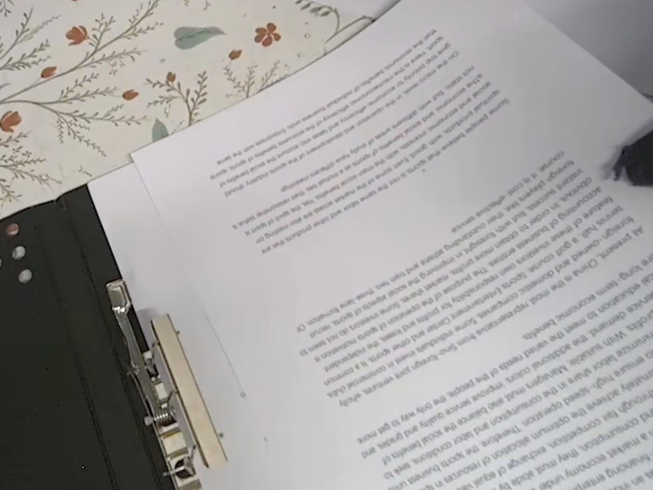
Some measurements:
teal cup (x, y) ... not found
